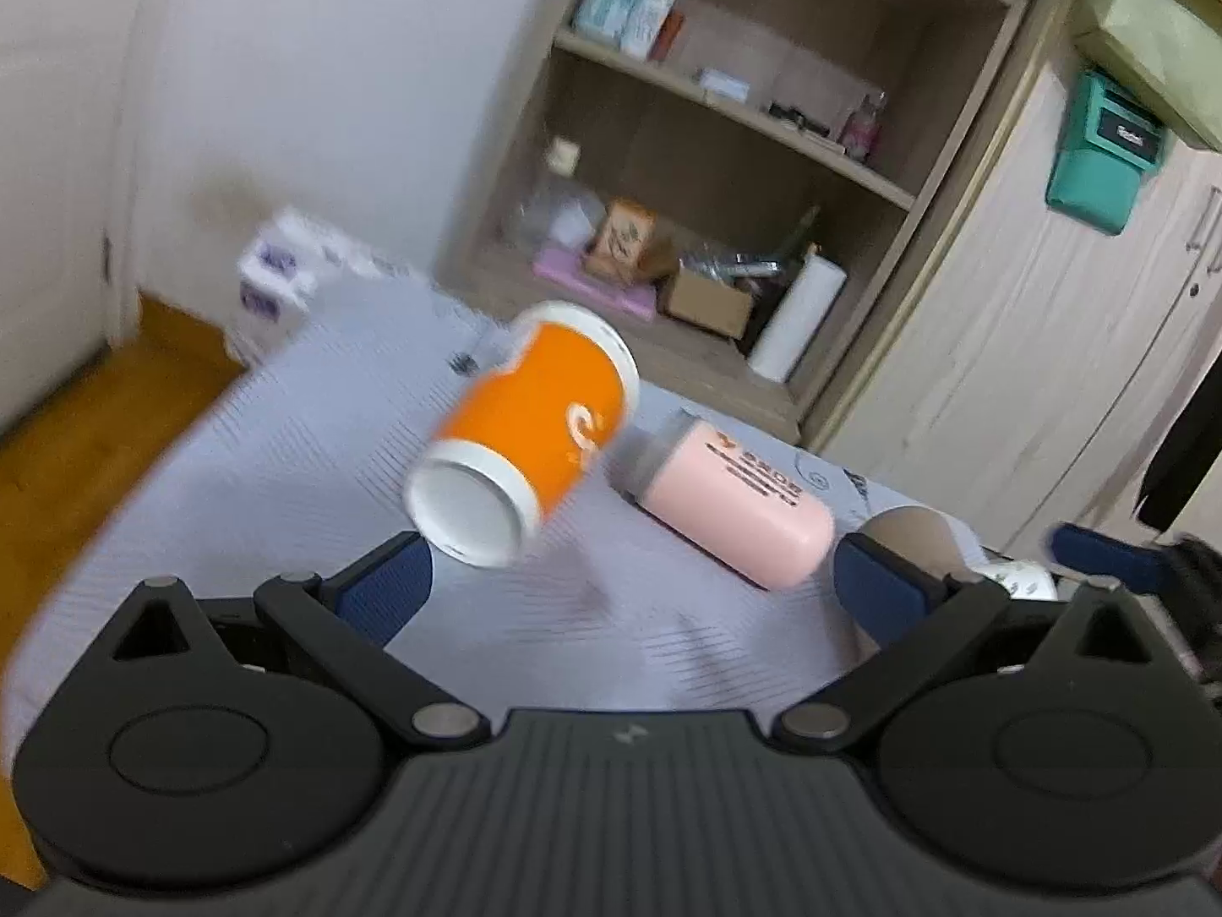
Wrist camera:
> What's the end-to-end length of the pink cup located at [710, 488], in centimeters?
12.0 cm
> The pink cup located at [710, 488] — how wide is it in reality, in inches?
2.4 in
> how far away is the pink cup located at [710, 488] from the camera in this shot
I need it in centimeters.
34.0 cm
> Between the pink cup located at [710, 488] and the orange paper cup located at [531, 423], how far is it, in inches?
4.4 in
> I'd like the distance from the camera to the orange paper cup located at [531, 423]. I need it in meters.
0.281 m
